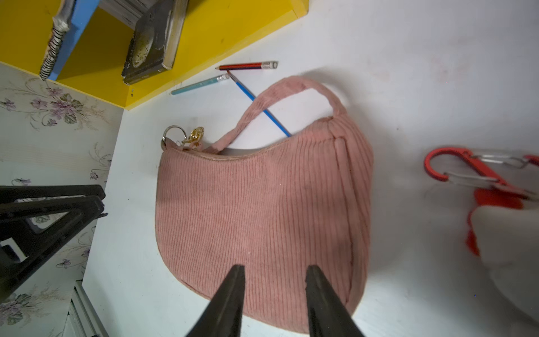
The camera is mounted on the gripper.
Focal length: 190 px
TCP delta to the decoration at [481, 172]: right: 118mm; up: 38mm; forward: 33mm
